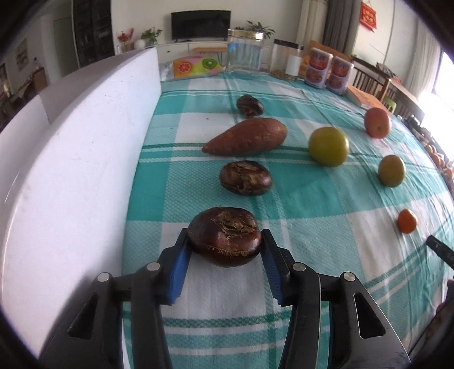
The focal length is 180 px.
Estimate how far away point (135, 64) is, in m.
0.134
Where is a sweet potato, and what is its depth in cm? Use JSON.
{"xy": [252, 136], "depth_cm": 16.2}
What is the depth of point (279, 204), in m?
0.150
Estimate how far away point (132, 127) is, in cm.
15.5
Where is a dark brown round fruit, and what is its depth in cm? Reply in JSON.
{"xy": [226, 236], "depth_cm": 9.6}
